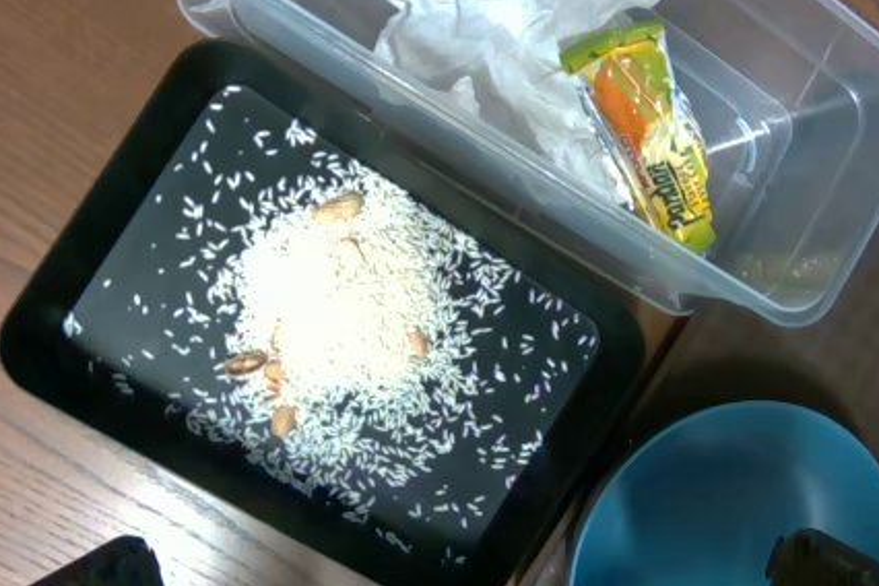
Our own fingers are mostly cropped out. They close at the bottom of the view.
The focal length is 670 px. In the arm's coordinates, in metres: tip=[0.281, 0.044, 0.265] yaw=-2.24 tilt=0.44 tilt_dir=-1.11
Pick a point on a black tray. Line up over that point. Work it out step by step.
Black tray: pixel (64, 372)
Where the gripper would land: (357, 367)
Gap right in the picture ≈ -0.145 m
Gap up in the picture ≈ -0.002 m
Picture right, in the arm's axes = (cos(yaw), sin(yaw)) = (cos(-2.24), sin(-2.24)) = (-0.620, -0.784)
Picture up, in the arm's axes = (-sin(yaw), cos(yaw)) = (0.784, -0.620)
Move = gap right × picture right + gap up × picture up = -0.145 × (-0.620, -0.784) + (-0.002) × (0.784, -0.620) = (0.088, 0.115) m
New position = tip + move = (0.281, 0.044) + (0.088, 0.115) = (0.369, 0.159) m
Length of the move = √(0.088² + 0.115²) = 0.145 m
Lined up before the move (within 0.02 m)? 0.145 ≥ 0.02, so no
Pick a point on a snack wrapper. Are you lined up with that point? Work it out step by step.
Snack wrapper: pixel (617, 62)
Where the gripper would land: (357, 367)
Gap right in the picture ≈ 0.123 m
Gap up in the picture ≈ 0.154 m
Picture right, in the arm's axes = (cos(yaw), sin(yaw)) = (cos(-2.24), sin(-2.24)) = (-0.620, -0.784)
Picture up, in the arm's axes = (-sin(yaw), cos(yaw)) = (0.784, -0.620)
Move = gap right × picture right + gap up × picture up = 0.123 × (-0.620, -0.784) + 0.154 × (0.784, -0.620) = (0.044, -0.192) m
New position = tip + move = (0.281, 0.044) + (0.044, -0.192) = (0.325, -0.148) m
Length of the move = √(0.044² + (-0.192)²) = 0.197 m
Lined up (within 0.02 m)? 0.197 ≥ 0.02, so no
